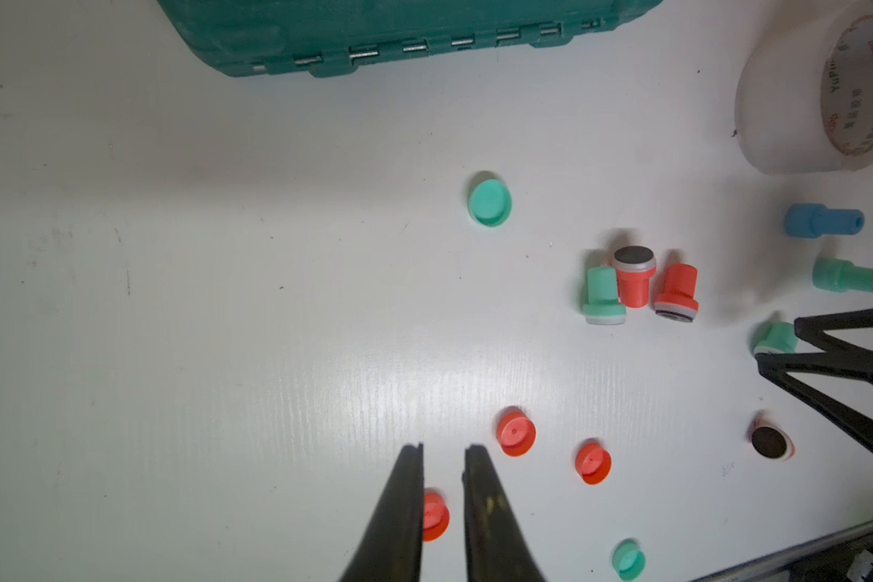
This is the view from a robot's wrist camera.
### Determine the physical width of the small green cap seen at <490, 202>. [inches] Number only.
1.1

### Determine the physical width of the red cap seen at <515, 430>. [inches] Number only.
1.0

